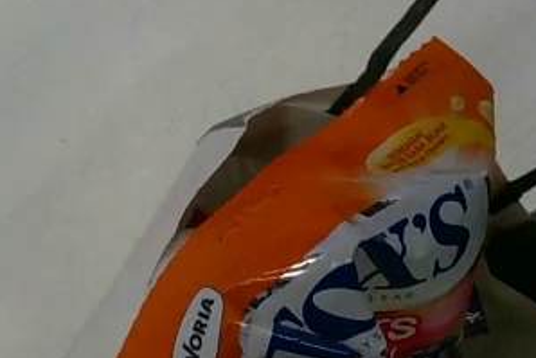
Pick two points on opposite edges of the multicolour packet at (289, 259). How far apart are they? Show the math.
Actual size ≈ 7.0 cm
Endpoints: (183, 244), (471, 286)
Apparent size = √((471 − 183)² + (286 − 244)²) = 291 px
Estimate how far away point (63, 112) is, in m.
0.361
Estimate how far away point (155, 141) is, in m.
0.368
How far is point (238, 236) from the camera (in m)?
0.154
